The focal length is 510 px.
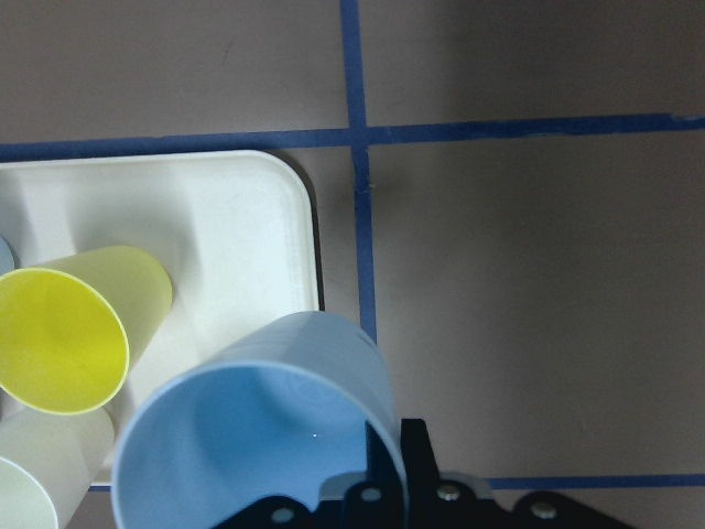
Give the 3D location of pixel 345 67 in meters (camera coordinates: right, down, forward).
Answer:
(-0.006, -0.110, 0.283)

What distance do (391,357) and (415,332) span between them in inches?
0.92

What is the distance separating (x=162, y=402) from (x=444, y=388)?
22.3cm

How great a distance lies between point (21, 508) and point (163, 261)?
0.153m

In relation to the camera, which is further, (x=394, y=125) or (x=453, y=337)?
(x=453, y=337)

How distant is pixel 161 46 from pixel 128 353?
0.168 meters

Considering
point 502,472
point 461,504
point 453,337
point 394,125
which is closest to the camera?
point 461,504

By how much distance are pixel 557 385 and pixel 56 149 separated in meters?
0.343

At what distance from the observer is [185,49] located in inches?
11.17

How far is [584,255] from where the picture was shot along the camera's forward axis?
307 mm

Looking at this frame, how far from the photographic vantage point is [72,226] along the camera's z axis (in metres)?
0.313

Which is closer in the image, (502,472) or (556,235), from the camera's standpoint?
(556,235)

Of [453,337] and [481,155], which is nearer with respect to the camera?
[481,155]

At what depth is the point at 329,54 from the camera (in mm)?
282

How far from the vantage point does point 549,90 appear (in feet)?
0.925

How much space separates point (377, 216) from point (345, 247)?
0.027 meters

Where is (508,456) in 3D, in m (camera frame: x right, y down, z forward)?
(0.104, 0.130, 0.349)

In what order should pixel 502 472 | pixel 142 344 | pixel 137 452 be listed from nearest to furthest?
pixel 137 452, pixel 142 344, pixel 502 472

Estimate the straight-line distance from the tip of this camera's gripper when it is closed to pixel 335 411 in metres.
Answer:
0.051

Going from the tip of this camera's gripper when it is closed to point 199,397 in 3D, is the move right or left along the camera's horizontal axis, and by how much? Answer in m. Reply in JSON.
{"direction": "left", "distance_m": 0.065}

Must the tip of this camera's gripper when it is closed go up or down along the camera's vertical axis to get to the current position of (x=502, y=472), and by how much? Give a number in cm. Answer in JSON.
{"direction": "down", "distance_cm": 8.5}

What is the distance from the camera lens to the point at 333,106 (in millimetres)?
289

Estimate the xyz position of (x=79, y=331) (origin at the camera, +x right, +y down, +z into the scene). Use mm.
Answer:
(-152, 36, 282)

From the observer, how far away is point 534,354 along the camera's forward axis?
32.7cm

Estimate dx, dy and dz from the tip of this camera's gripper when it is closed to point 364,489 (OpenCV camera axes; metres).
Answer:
(-0.011, -0.008, -0.046)

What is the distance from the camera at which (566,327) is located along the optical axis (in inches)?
12.63

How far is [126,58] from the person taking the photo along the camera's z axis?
286 millimetres
